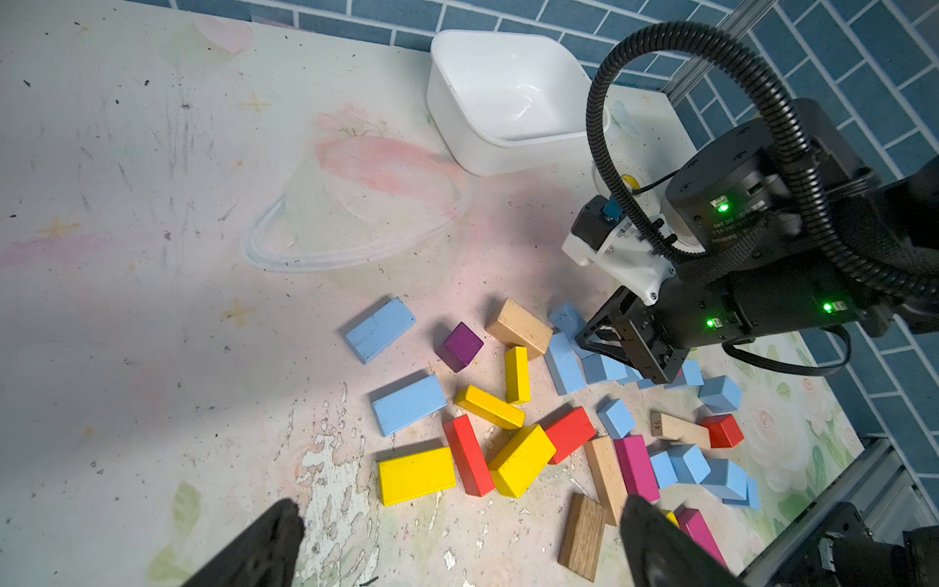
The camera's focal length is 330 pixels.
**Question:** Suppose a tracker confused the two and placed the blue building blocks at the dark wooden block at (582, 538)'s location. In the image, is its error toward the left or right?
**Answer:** Right

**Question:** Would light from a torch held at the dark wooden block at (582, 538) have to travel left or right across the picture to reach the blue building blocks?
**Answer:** Left

